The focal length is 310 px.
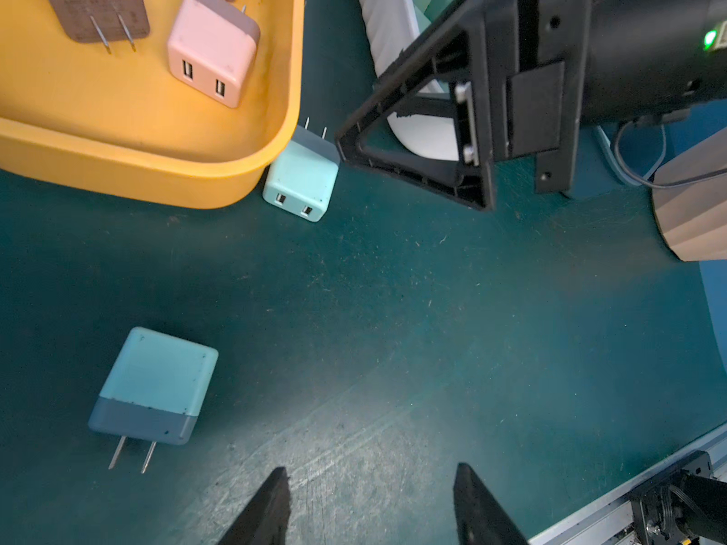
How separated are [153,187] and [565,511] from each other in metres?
0.401

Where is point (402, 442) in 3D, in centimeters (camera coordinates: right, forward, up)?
(2.9, 21.5, -11.6)

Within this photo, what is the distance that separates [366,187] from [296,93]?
9.6 cm

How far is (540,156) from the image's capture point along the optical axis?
4.64 inches

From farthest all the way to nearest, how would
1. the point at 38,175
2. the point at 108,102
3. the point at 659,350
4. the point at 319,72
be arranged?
the point at 659,350 > the point at 319,72 > the point at 108,102 > the point at 38,175

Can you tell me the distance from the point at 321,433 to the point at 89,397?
12.2 cm

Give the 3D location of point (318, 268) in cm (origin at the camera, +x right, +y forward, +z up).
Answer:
(-3.1, 21.3, 0.2)

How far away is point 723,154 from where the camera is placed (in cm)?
39.5

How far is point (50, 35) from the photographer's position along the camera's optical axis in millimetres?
173

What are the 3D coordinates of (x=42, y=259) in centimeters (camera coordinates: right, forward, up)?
(-15.7, 15.5, 0.6)

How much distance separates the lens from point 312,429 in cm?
19.1

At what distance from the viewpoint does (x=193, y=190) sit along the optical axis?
15.7 centimetres

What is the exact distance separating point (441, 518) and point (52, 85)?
34.4 cm

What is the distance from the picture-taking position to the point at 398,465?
0.210 m

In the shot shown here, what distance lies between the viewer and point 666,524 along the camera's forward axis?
1.022 feet

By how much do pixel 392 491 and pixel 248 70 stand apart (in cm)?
27.4

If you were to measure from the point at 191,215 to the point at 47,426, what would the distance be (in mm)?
117

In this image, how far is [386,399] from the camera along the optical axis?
21.6 centimetres

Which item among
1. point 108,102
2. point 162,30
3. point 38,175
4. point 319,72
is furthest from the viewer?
point 319,72

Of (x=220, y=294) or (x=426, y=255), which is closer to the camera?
(x=220, y=294)

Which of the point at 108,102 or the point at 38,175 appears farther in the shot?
the point at 108,102

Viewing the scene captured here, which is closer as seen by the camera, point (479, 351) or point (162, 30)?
point (162, 30)

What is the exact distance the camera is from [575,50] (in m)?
0.098
